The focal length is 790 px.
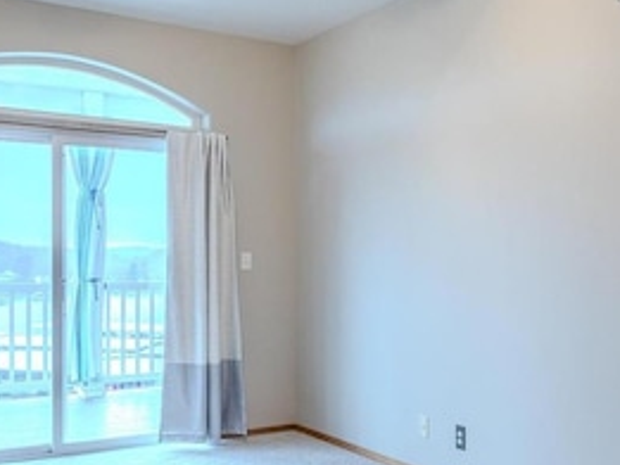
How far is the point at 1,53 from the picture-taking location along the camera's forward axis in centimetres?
494

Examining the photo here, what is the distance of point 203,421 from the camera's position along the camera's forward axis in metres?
5.29

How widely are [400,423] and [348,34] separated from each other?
2546 millimetres

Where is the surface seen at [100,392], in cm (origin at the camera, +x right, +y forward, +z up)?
(-138, 535, -107)

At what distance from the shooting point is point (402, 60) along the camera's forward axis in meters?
4.69

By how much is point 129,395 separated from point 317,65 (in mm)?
2641

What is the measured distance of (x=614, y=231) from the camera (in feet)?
10.7

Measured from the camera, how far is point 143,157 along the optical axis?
551 centimetres

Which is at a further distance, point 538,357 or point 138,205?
point 138,205

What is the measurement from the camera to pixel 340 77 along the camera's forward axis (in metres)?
5.33

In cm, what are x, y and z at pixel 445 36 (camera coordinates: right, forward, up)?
(75, 432, 107)

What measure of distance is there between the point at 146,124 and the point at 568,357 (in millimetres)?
3238

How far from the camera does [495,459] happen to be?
388 cm

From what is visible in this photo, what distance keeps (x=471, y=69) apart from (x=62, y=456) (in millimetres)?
3450

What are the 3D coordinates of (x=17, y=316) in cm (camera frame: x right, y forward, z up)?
(-181, 512, -54)

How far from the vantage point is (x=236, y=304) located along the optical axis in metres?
5.49

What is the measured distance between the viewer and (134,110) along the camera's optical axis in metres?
5.50

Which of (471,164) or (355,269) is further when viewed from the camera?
(355,269)

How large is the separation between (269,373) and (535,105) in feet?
9.64

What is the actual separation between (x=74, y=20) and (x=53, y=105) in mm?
551

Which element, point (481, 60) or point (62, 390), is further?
point (62, 390)
